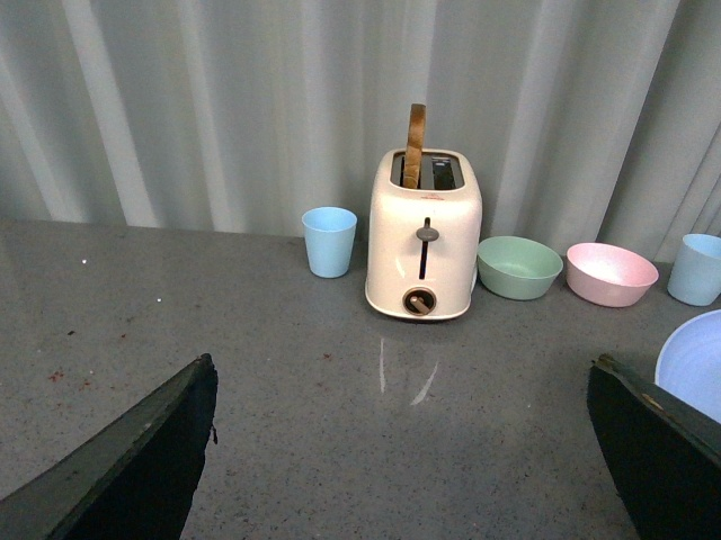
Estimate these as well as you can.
### State how much farther from the camera point column 64, row 99 is than point column 462, row 368.
20 centimeters

### what depth is point column 604, row 206 at
68 centimeters

### distance camera point column 383, row 152
69 centimeters

### depth check: point column 79, row 376 vs point column 302, row 71, which is farther
Point column 302, row 71

### Estimate the camera's range to point column 589, row 361.
52 centimeters

### Can you measure point column 589, row 361 to point column 383, row 152?
41 centimeters

